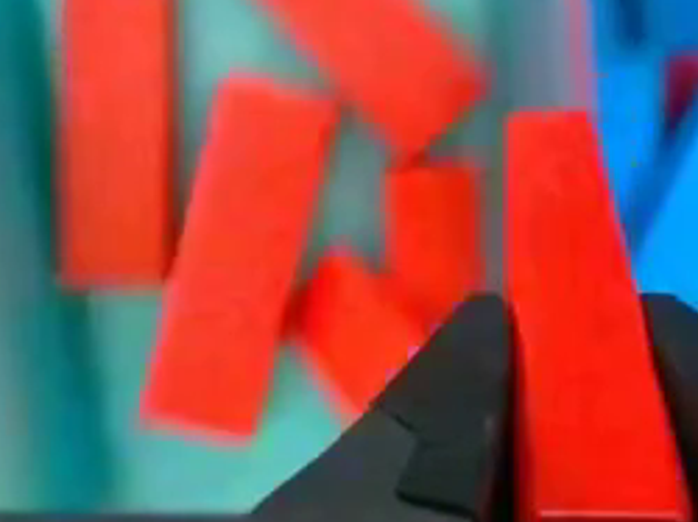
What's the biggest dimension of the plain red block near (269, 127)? 0.089 m or so.
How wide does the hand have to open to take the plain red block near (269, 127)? Just about 0.029 m.
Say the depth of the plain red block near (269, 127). 0.222 m.
